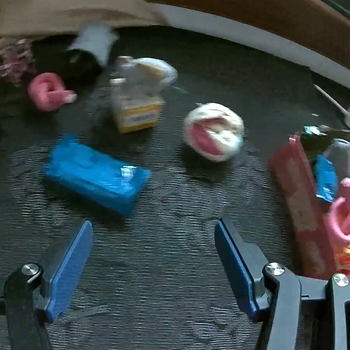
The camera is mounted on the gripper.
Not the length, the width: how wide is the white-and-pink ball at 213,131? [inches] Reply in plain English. A gripper closing on the white-and-pink ball at 213,131 needs an opening of about 2.8 in.
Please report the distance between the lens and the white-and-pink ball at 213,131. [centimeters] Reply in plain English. The white-and-pink ball at 213,131 appears at a camera distance of 25.9 cm.
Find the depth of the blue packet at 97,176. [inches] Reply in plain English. The range from the camera to the blue packet at 97,176 is 9.0 in.
